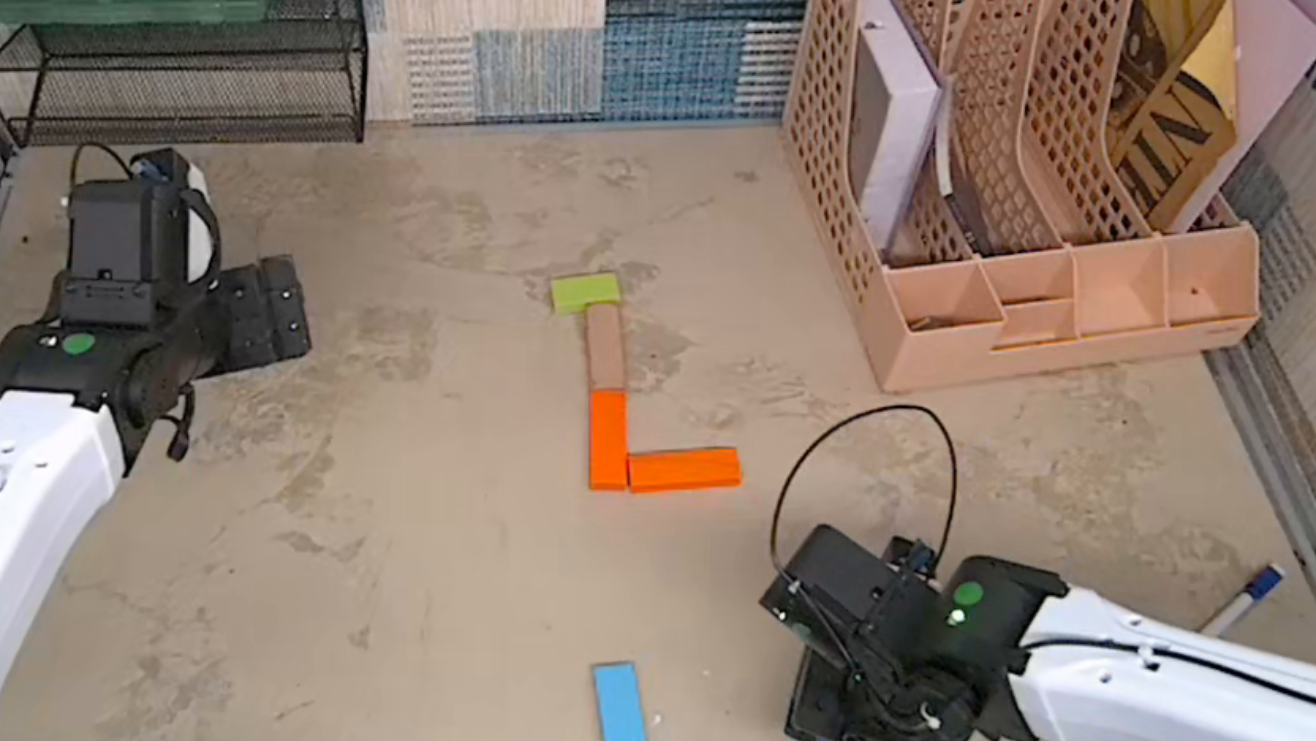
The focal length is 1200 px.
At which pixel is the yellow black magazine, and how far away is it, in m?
(1174, 105), 0.996 m
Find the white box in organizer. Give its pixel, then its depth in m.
(894, 92), 0.959 m
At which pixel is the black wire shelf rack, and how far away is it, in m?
(62, 86), 1.210 m
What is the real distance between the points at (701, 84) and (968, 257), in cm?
34.5
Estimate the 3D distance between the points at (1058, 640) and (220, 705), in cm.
58.0
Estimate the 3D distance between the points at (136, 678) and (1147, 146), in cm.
93.2
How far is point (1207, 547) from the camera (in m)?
0.94
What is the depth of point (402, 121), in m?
1.25
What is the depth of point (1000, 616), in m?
0.60
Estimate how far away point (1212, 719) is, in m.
0.51
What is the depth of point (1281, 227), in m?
1.06
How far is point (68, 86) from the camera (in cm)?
121.1
